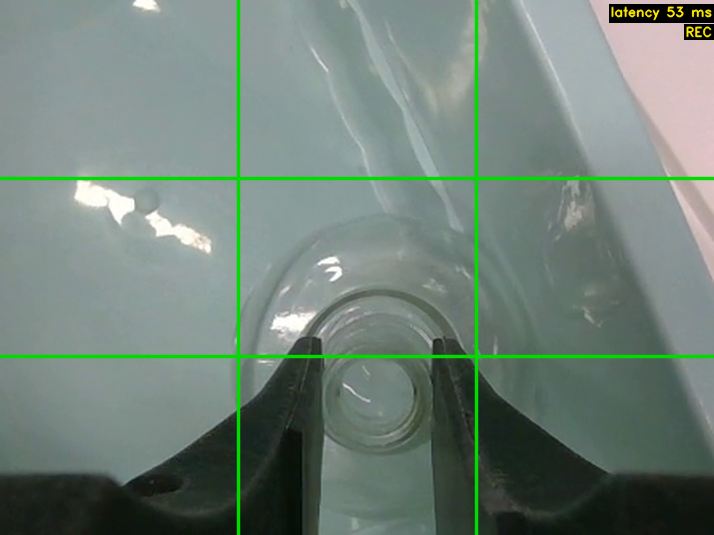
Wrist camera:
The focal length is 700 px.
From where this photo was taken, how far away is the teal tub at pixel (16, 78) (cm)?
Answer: about 24.5 cm
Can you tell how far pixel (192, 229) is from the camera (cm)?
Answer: about 24.5 cm
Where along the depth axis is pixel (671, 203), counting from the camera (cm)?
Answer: about 10.8 cm
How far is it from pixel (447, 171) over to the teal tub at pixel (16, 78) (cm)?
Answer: about 15.2 cm
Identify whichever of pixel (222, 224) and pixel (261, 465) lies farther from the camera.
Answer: pixel (222, 224)
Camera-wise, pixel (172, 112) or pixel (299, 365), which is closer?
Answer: pixel (299, 365)
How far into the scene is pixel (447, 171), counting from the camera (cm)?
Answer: about 23.7 cm
